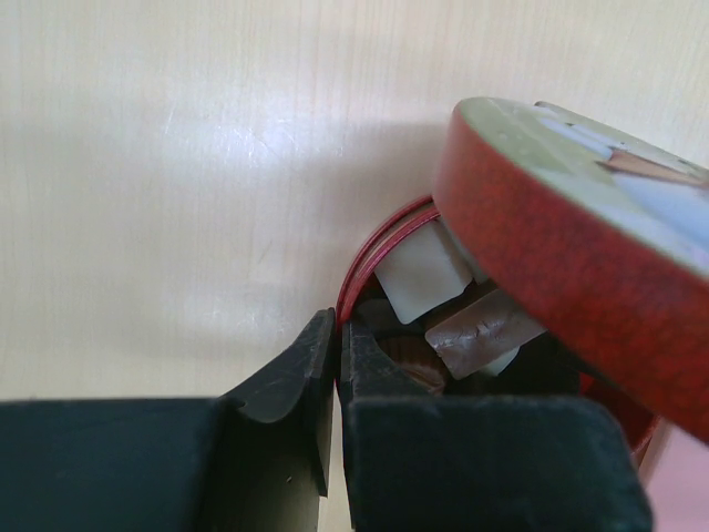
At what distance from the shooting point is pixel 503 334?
0.128 metres

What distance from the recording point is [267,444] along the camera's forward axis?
0.153 ft

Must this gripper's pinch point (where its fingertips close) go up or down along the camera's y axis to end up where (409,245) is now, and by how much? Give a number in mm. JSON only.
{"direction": "up", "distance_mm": 24}

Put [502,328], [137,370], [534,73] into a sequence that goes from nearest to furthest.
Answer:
[502,328], [534,73], [137,370]

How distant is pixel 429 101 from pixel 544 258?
0.327ft

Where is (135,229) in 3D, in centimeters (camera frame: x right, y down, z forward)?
(-8.3, -1.6, 16.1)

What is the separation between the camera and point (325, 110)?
15.2 centimetres

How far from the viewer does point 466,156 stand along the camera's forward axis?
8.4 centimetres

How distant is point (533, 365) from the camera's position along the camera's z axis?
0.144m

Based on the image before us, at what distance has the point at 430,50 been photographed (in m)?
0.147

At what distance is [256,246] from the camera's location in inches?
6.38

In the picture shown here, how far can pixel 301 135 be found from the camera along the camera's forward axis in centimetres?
15.3

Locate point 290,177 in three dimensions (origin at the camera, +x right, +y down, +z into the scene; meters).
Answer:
(-0.024, -0.034, 0.157)

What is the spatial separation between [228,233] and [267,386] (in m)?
0.091

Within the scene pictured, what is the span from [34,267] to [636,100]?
0.753 ft

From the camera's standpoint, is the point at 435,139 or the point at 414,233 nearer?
the point at 414,233

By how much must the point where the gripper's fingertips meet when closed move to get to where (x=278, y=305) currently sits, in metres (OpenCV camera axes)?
(-0.025, -0.003, 0.017)

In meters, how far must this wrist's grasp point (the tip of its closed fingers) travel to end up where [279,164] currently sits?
0.059

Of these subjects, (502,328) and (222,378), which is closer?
(502,328)

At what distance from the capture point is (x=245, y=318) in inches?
6.62

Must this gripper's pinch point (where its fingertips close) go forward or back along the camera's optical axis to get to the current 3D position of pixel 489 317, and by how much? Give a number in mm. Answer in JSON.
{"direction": "back", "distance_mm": 22}

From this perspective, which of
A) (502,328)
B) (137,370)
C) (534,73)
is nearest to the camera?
(502,328)

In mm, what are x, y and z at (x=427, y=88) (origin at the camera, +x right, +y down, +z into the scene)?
(24, -64, 150)

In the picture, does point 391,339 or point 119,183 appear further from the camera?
point 119,183

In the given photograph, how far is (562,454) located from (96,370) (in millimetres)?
188

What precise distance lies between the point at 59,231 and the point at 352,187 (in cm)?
11.2

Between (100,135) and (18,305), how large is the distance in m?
0.076
